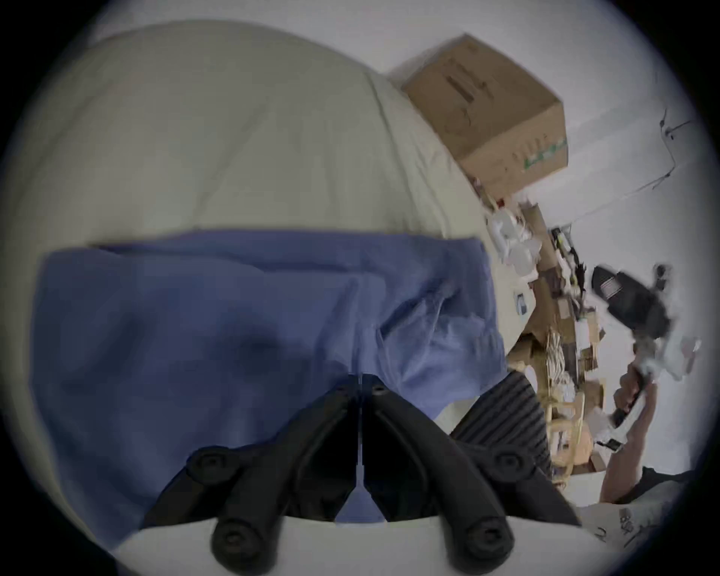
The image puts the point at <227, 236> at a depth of eleven centimetres.
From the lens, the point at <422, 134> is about forty-eight centimetres away.
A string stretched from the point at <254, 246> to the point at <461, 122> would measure eighty-seven centimetres.
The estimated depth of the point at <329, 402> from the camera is eight centimetres.
